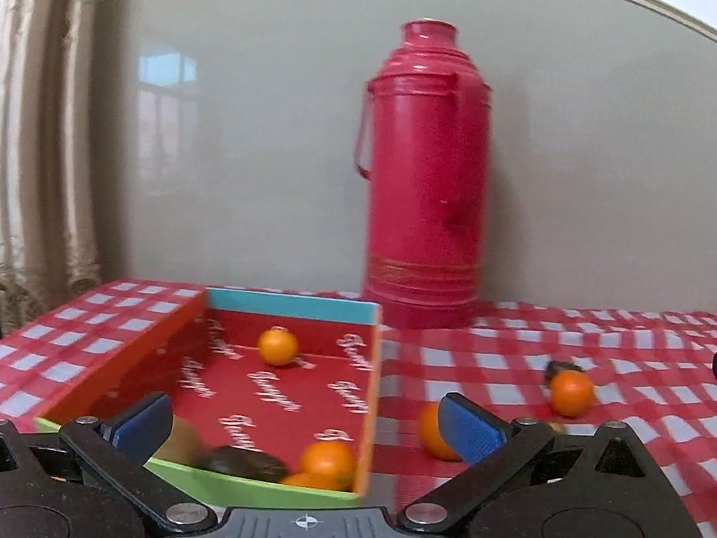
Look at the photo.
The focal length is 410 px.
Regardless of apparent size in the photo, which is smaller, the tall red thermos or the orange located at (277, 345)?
orange

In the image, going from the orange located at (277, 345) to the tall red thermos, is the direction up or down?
up

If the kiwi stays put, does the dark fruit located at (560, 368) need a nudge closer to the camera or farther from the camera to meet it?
closer

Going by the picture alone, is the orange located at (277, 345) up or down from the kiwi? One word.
up

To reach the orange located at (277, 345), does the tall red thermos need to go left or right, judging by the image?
left

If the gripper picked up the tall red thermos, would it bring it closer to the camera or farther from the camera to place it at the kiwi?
closer

